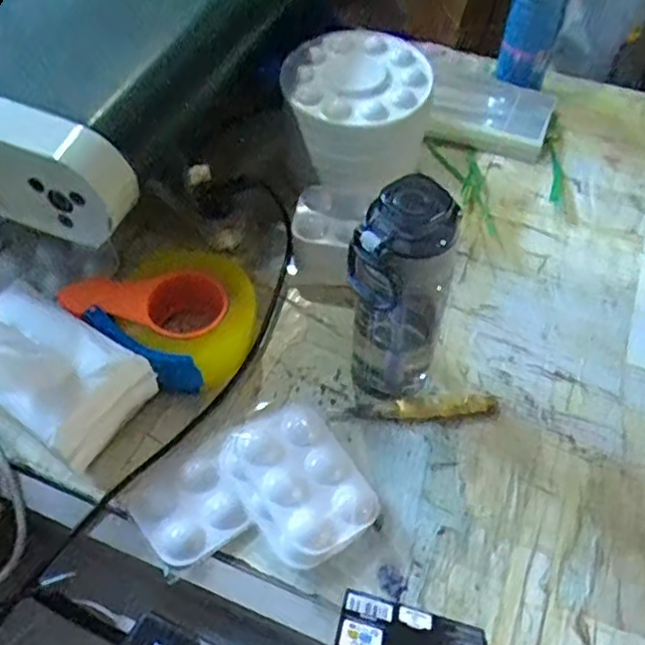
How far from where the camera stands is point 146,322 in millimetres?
588

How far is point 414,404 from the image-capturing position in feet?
1.95

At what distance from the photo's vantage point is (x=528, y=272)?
28.06 inches

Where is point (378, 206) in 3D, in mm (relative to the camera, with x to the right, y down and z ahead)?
(40, -83, 465)

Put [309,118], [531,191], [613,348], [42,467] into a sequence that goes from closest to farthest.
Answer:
1. [42,467]
2. [613,348]
3. [309,118]
4. [531,191]

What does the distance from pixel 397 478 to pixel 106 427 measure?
254 millimetres

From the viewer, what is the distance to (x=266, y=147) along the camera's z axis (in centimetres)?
73.1

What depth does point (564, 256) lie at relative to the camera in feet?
2.39

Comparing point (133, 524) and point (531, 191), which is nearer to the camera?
point (133, 524)

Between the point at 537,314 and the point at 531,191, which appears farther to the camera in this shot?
the point at 531,191

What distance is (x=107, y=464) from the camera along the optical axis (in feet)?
1.86

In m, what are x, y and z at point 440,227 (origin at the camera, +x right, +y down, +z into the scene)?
(0.084, -0.068, 0.464)

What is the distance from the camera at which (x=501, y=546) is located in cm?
52.8

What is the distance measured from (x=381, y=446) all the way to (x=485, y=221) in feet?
1.03

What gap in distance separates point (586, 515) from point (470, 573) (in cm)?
11.3

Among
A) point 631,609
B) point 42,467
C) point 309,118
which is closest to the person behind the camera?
point 631,609

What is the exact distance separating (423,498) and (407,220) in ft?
0.80

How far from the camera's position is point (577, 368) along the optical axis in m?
0.63

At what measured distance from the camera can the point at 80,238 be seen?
0.52m

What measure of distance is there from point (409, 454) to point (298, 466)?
0.10 metres

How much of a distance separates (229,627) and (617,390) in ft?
1.36

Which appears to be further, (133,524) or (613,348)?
(613,348)

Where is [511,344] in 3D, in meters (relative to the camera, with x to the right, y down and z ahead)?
(0.188, 0.022, 0.646)
